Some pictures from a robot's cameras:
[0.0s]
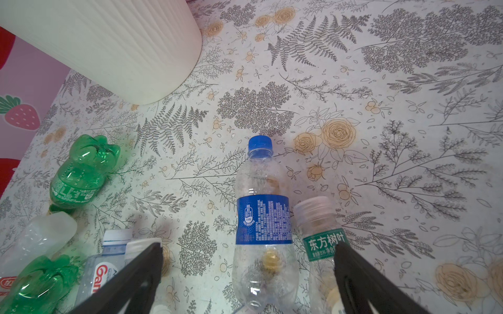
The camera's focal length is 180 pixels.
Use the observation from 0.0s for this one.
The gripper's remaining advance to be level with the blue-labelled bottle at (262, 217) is 60 mm.
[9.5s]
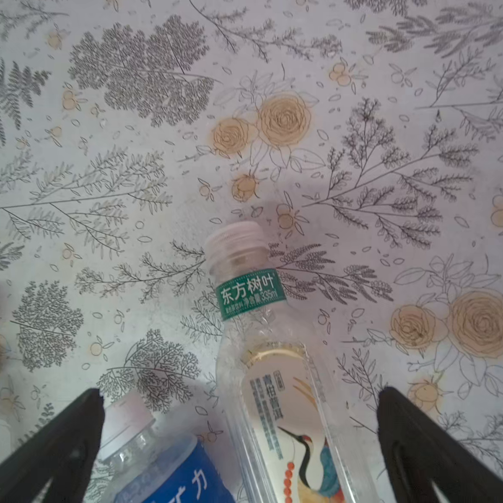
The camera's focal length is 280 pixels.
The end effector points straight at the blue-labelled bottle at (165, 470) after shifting 38 mm left and 77 mm down.
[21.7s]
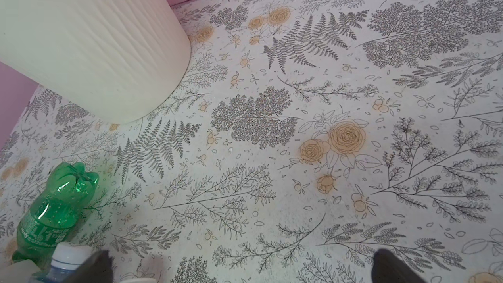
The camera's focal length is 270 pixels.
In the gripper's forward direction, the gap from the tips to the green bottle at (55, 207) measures 208 mm.
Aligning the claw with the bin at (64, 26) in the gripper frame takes 204 mm left and 33 mm up.
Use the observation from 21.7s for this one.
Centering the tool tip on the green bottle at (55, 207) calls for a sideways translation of 247 mm left.
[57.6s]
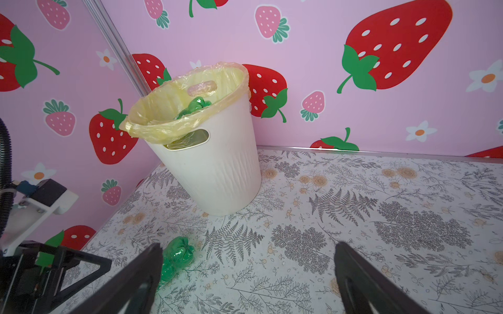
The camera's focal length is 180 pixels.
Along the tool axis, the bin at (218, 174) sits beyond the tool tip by 266 mm.
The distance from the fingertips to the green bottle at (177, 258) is 358 mm.
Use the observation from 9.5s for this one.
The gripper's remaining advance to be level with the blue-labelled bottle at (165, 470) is 21 mm.
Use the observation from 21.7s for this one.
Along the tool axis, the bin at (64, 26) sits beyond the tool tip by 262 mm.
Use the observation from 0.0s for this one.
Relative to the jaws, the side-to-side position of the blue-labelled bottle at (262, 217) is 14 mm right.
